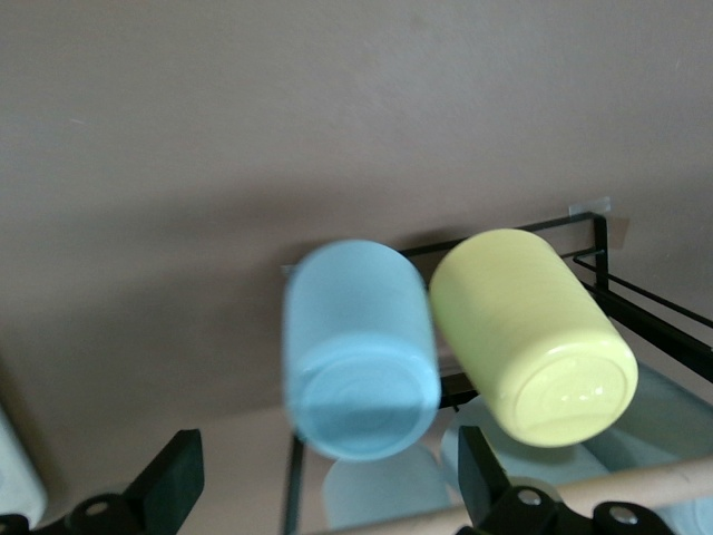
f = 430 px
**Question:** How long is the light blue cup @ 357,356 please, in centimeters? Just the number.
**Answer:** 10.8

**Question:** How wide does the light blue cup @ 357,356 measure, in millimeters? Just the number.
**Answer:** 67

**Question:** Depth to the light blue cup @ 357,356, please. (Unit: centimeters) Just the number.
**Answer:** 17.1

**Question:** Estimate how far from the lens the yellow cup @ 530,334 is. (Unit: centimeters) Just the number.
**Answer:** 16.3

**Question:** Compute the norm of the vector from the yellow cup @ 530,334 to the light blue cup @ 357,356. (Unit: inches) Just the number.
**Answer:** 2.6

